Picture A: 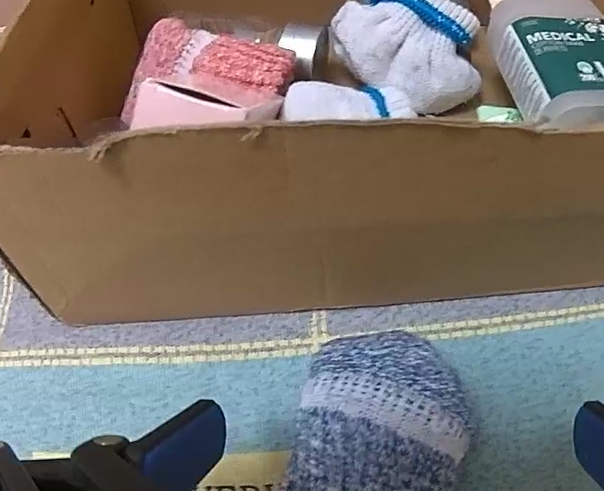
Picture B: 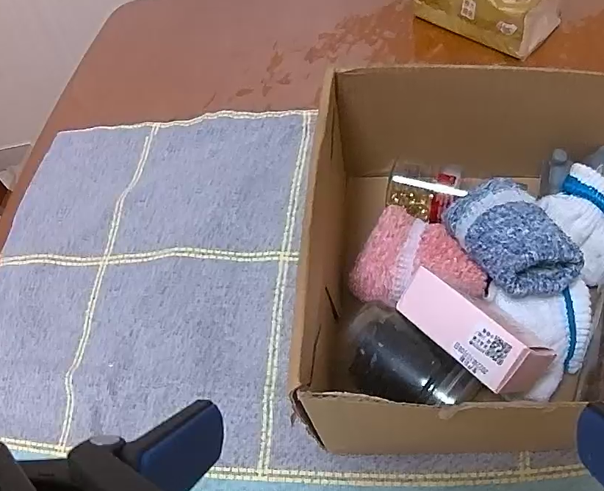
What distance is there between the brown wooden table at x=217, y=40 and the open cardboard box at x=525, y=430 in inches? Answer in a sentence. The distance of the brown wooden table at x=217, y=40 from the open cardboard box at x=525, y=430 is about 19.7 inches.
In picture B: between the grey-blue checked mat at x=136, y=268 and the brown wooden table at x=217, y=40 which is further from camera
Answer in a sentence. Of the grey-blue checked mat at x=136, y=268 and the brown wooden table at x=217, y=40, the one with the larger depth is the brown wooden table.
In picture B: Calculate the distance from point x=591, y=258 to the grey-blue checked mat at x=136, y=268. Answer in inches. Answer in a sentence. Measured point to point, point x=591, y=258 and the grey-blue checked mat at x=136, y=268 are 12.6 inches apart.
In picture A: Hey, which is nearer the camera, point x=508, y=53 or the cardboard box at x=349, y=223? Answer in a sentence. Of point x=508, y=53 and the cardboard box at x=349, y=223, the shallower in depth is the cardboard box at x=349, y=223.
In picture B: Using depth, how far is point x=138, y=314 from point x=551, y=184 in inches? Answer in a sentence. distance from point x=138, y=314 to point x=551, y=184 is roughly 11.9 inches
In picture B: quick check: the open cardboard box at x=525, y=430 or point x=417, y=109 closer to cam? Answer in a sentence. When the open cardboard box at x=525, y=430 and point x=417, y=109 are compared by distance to the camera, the closer is the open cardboard box at x=525, y=430.
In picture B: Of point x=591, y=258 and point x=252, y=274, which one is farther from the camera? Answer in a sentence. In terms of distance to the camera, between point x=252, y=274 and point x=591, y=258 the larger belongs to point x=252, y=274.
